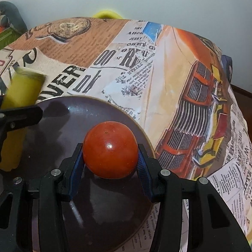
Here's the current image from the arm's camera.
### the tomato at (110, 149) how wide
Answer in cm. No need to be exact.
About 4 centimeters.

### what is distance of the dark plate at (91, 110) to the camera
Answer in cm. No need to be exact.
About 17 centimeters.

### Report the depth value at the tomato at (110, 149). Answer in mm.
About 92 millimeters.

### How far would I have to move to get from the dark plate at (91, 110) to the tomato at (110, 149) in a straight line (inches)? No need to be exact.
About 3 inches.

